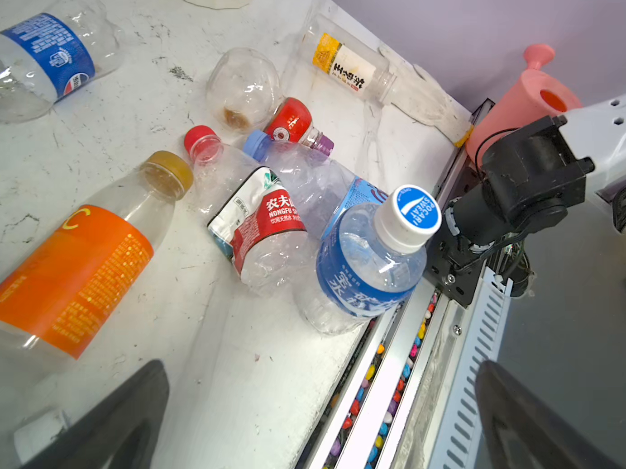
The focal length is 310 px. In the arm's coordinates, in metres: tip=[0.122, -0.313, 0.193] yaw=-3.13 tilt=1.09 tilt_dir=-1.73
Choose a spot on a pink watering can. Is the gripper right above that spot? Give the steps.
Pink watering can: pixel (523, 97)
Where the gripper would land: (246, 408)
Gap right in the image ~ 0.299 m
Gap up in the image ~ 0.321 m
Image right, in the arm's axes = (cos(yaw), sin(yaw)) = (cos(-3.13), sin(-3.13)) = (-1.000, -0.012)
Image up, in the arm's axes = (-sin(yaw), cos(yaw)) = (0.012, -1.000)
Move = gap right * image right + gap up * image up = 0.299 * (-1.000, -0.012) + 0.321 * (0.012, -1.000) = (-0.295, -0.325) m
Goal = tip + move = (0.122, -0.313) + (-0.295, -0.325) = (-0.173, -0.638) m
Distance to move = sqrt((-0.295)**2 + (-0.325)**2) = 0.439 m
Lined up (within 0.02 m)? 0.439 >= 0.02, so no
